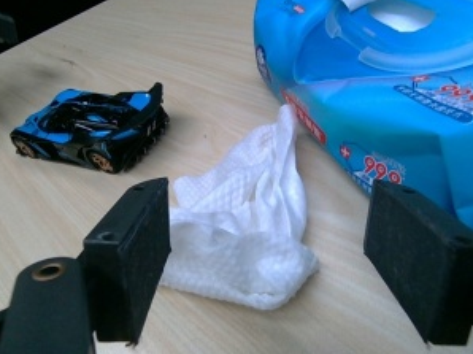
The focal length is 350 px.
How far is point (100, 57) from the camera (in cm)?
41.8
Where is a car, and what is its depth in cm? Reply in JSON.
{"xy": [96, 130], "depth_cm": 24.1}
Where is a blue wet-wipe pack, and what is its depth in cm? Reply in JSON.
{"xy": [423, 80], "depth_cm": 14.9}
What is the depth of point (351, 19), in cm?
20.2
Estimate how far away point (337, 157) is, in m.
0.182
